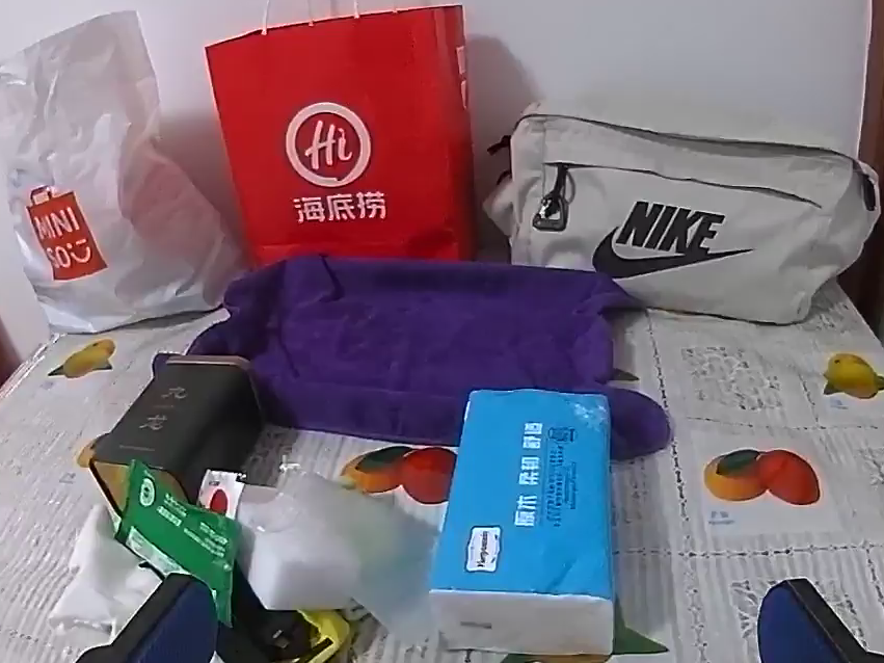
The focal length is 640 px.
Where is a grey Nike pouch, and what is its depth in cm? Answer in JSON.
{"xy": [708, 213], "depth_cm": 53.1}
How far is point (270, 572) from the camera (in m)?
0.291
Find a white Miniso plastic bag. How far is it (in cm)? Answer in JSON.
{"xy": [119, 241], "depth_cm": 53.4}
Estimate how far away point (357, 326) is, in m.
0.579
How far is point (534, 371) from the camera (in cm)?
51.0
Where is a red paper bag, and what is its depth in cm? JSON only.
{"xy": [345, 120], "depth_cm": 54.0}
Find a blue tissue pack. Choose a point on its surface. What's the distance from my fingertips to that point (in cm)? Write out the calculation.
Where the fingertips would meet: pixel (493, 573), depth ≈ 12.9 cm
Blue tissue pack: pixel (524, 555), depth ≈ 30.0 cm
Forward = object depth − fingertip depth = 30.0 − 12.9 = 17.1 cm
Right of the fingertips ≈ 1.6 cm
Down from the fingertips ≈ 3.9 cm
Distance = √(forward² + right² + down²) = √(17.1² + 1.6² + 3.9²) = 17.6 cm
